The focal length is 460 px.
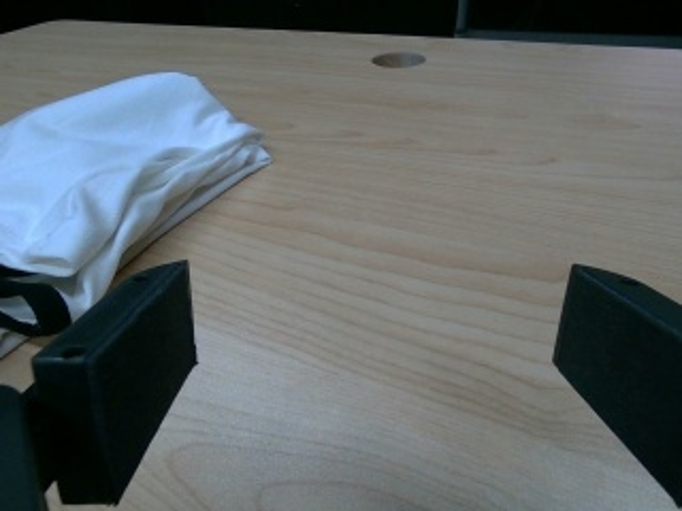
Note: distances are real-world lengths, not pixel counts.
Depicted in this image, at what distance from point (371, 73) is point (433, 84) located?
0.060 metres

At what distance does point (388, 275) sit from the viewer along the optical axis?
19.3cm

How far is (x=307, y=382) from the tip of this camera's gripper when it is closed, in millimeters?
56

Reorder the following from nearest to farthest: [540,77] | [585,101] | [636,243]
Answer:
[636,243] → [585,101] → [540,77]

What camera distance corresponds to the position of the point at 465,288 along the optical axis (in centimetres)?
18.4

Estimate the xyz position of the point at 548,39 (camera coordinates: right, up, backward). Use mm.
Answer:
(742, 774, -1660)

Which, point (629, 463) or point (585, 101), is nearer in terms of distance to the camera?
point (629, 463)

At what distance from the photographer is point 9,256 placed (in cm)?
16.5

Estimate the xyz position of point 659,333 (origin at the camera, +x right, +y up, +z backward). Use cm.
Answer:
(5.0, -1.2, -7.3)

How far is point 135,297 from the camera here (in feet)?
0.259

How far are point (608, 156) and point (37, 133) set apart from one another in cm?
30.9

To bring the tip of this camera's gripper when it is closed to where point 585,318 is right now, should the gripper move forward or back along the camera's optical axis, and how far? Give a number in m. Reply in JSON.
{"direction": "back", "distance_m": 0.022}

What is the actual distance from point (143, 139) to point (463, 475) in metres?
0.233

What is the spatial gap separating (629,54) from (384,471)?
435 mm

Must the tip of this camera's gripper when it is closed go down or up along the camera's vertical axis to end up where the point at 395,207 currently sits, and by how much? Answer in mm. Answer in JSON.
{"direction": "up", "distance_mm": 30}

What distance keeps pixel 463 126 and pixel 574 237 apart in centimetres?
12.7

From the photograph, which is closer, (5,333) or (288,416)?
(288,416)

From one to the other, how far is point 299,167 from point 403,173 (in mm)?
61

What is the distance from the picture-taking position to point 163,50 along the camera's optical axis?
0.503 metres

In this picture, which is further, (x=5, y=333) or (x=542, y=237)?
(x=542, y=237)

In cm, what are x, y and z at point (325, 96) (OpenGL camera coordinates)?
(-1.3, 12.4, -36.0)

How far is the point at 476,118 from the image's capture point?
314 millimetres

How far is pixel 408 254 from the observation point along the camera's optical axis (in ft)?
0.665

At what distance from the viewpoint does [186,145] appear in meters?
0.266

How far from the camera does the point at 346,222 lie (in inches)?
8.79

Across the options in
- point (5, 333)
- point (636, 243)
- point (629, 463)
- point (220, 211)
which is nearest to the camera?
point (629, 463)

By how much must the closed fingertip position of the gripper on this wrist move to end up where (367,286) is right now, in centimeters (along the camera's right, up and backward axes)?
(0.4, -0.6, -7.5)
